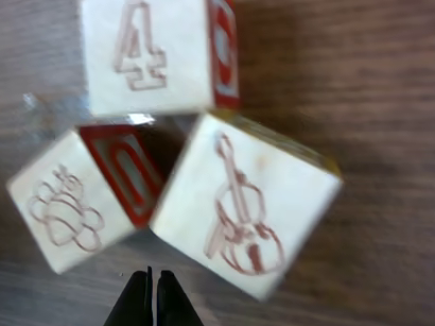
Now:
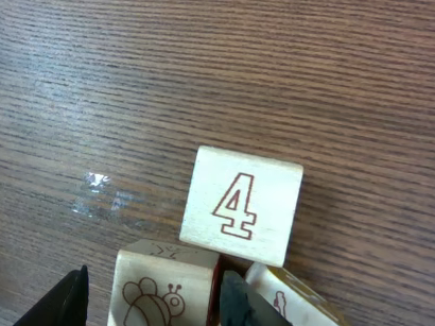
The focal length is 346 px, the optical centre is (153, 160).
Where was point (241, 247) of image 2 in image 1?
[159, 100]
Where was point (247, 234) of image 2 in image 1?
[161, 80]
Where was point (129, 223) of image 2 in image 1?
hidden
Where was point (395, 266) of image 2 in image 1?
[403, 76]
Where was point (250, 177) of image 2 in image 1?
[145, 7]
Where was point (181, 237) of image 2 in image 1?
[93, 113]
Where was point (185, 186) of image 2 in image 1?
hidden
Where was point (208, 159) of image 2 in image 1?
[92, 6]
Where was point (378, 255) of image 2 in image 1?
[376, 70]
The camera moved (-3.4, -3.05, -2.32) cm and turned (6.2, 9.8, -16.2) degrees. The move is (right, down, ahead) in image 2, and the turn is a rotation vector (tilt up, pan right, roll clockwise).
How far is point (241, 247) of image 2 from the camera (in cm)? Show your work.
Match in image 1: (159, 100)
Lens distortion: small
With the camera's turn undone = (159, 100) rotated by (-6.2, -9.8, 16.2) degrees = (112, 133)
Shift in x = 112 − 241 = -129 px
Pixels from centre = 112 − 153 = -41 px
Depth = (focal length × move right − pixels from centre × move ahead) / shift = (346 × (-3.4) − (-41) × (-2.32)) / (-129) = (-1176.4 − 95.12) / (-129) = -1271.52 / (-129) = 9.9 cm
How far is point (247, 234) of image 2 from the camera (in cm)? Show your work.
Match in image 1: (161, 80)
Lens distortion: small
With the camera's turn undone = (161, 80) rotated by (-6.2, -9.8, 16.2) degrees = (119, 115)
Shift in x = 119 − 247 = -128 px
Pixels from centre = 119 − 153 = -34 px
Depth = (focal length × move right − pixels from centre × move ahead) / shift = (346 × (-3.4) − (-34) × (-2.32)) / (-128) = (-1176.4 − 78.88) / (-128) = -1255.28 / (-128) = 9.8 cm
